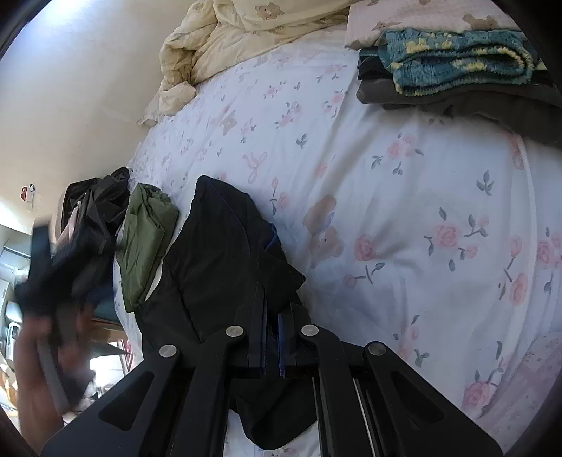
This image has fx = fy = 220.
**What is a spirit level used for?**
A spirit level is used to check whether a surface is perfectly horizontal or vertical.

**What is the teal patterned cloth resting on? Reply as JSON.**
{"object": "teal patterned cloth", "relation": "on", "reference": "folded dark grey cloth"}

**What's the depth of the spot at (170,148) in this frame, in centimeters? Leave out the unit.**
64.4

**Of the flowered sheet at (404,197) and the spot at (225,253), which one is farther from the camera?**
spot at (225,253)

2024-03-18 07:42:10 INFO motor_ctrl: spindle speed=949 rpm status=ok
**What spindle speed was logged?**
The logged spindle speed was 949 rpm.

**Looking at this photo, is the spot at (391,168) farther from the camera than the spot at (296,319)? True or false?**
true

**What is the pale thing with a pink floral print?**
A bed sheet

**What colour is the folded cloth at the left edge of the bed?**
The folded cloth there is green.

